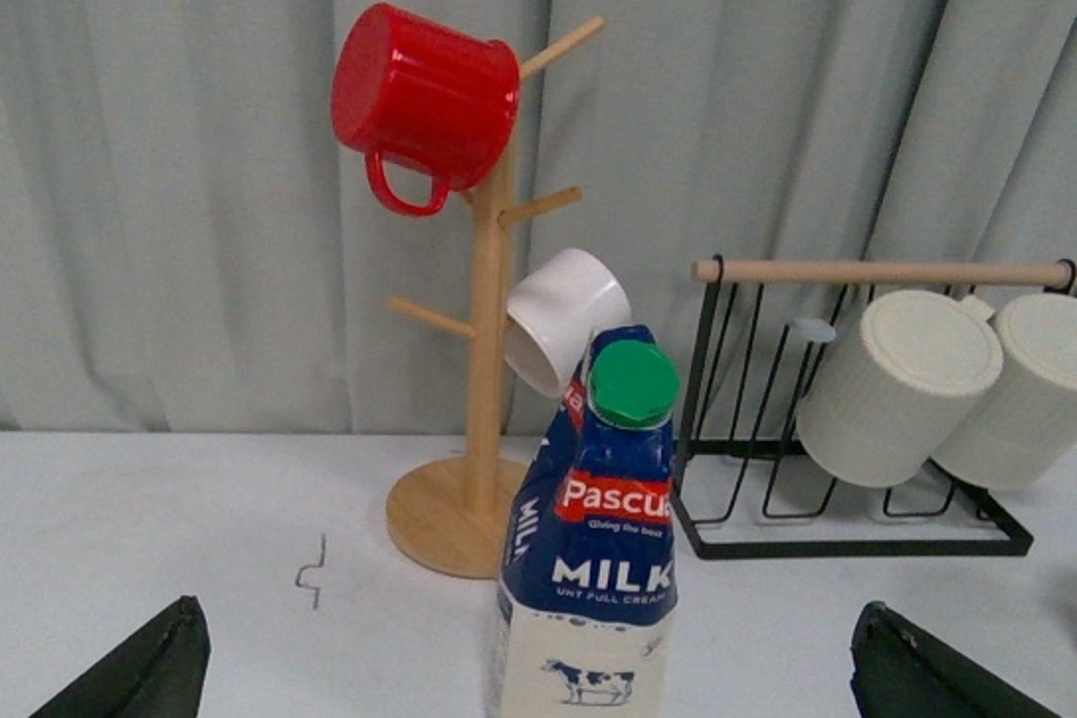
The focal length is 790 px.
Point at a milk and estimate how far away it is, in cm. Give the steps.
Location: (587, 588)
Edges: (506, 547), (675, 554)
Span in the image = sqrt((675 - 506)**2 + (554 - 547)**2) = 169 px
Real span ~ 7.0 cm
Distance from the camera = focal length * real span / span in the image = 790 * 7.0 / 169 = 32.7 cm
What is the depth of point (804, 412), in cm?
49.2
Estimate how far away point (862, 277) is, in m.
0.481
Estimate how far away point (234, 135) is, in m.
0.487
